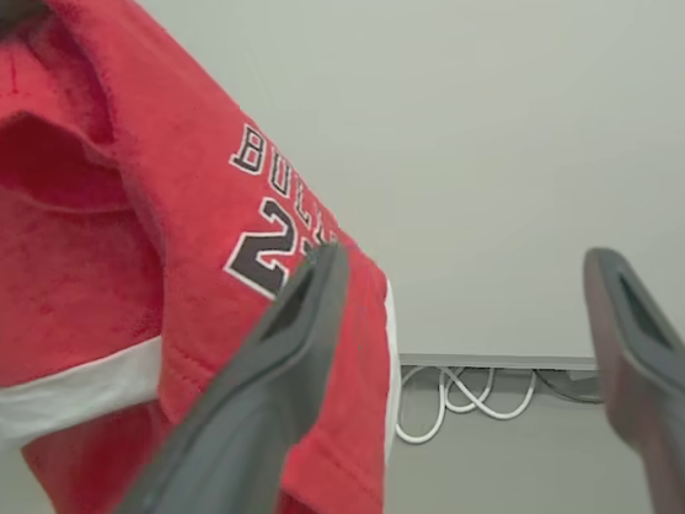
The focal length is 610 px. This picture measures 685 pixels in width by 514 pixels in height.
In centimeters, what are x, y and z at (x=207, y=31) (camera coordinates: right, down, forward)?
(-14.9, -25.4, 70.7)

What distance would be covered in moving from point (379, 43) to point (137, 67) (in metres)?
0.521

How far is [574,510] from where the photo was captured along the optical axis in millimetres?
633

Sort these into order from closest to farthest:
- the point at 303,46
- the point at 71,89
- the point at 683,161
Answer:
the point at 71,89, the point at 683,161, the point at 303,46

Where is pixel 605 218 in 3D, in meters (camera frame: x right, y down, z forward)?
(0.293, -0.043, 0.633)

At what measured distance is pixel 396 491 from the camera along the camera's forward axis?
2.370 feet

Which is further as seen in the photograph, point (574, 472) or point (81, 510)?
point (574, 472)

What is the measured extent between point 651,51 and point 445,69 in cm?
21.1

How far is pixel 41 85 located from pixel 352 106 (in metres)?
0.549

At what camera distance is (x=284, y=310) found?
0.313 ft

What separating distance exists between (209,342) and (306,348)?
0.075 meters

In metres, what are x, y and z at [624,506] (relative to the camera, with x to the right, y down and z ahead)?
(0.306, 0.277, 0.621)

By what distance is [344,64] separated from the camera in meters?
0.664

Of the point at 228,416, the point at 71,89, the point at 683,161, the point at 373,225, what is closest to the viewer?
the point at 228,416

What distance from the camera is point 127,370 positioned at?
17.6cm

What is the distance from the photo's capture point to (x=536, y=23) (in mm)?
567

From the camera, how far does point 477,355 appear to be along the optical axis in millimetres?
786

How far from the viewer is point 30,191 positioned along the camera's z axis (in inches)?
6.57

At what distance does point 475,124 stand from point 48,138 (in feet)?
1.756

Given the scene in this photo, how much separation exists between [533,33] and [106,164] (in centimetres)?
51.8

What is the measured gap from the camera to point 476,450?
0.748 metres

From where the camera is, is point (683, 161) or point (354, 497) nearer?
point (354, 497)
